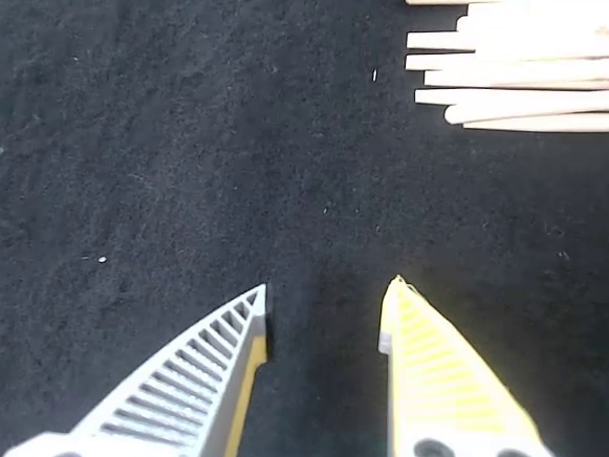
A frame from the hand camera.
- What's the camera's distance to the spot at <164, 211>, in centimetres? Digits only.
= 16.4
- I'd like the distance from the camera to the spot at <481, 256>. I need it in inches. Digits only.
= 5.8
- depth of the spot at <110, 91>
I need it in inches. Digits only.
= 7.0
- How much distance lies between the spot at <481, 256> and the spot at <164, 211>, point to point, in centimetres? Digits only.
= 10.5
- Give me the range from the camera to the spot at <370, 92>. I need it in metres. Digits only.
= 0.163
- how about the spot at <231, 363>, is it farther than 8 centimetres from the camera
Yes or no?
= yes
